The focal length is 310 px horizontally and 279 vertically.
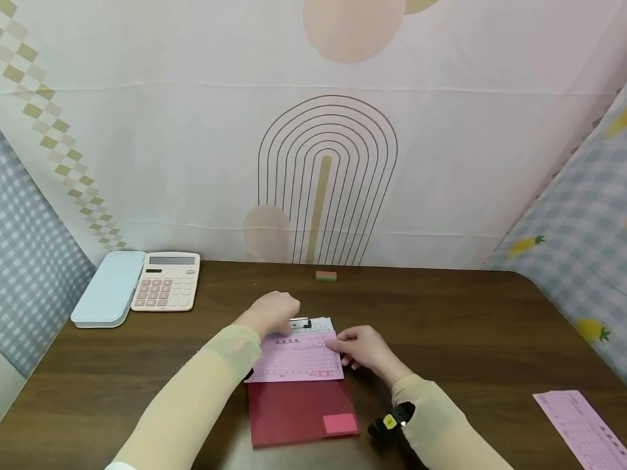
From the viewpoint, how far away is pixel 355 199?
0.618m

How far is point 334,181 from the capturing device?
58.9 centimetres

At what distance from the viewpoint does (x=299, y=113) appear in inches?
19.29

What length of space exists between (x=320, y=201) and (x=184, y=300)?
0.350 metres

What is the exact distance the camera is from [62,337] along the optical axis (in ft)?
1.658

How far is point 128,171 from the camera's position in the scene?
0.530m

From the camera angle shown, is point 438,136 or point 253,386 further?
point 438,136

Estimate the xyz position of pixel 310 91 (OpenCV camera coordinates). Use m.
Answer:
(-0.004, -0.237, 0.467)

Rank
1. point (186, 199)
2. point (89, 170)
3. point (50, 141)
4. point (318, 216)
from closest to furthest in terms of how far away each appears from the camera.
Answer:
1. point (50, 141)
2. point (89, 170)
3. point (186, 199)
4. point (318, 216)

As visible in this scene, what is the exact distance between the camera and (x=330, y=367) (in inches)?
20.70

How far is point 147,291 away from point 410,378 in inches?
19.55

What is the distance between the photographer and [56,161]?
459 mm

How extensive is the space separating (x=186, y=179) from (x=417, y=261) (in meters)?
0.546

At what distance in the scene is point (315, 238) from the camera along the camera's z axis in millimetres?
687

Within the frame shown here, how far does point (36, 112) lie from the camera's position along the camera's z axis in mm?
410

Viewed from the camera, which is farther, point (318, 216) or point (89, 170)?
point (318, 216)

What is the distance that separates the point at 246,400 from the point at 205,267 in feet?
1.056

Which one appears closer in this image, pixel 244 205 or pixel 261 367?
pixel 261 367

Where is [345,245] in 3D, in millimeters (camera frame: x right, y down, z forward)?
(71, 25, 709)

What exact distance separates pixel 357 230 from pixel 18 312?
63.5 cm

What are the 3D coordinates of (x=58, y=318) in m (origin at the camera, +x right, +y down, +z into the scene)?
(-0.504, 0.184, 0.565)

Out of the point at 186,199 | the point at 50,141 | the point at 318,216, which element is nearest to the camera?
the point at 50,141

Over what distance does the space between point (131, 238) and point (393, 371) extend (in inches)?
22.92
